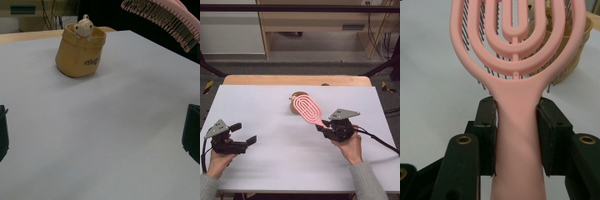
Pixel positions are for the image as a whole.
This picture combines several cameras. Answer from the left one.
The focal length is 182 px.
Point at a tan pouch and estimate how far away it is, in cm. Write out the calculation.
Position in the image: (80, 52)
Edges: (72, 76), (89, 19)
Span in the image = √((89 − 72)² + (76 − 19)²) = 59 px
Actual span ≈ 9.9 cm
Distance from the camera = focal length × actual span ÷ span in the image = 182 × 9.9 ÷ 59 = 30.5 cm
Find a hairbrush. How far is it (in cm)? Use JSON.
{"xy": [165, 21], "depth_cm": 23.5}
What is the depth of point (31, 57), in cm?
36.2
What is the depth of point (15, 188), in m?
0.165
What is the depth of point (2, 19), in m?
2.168
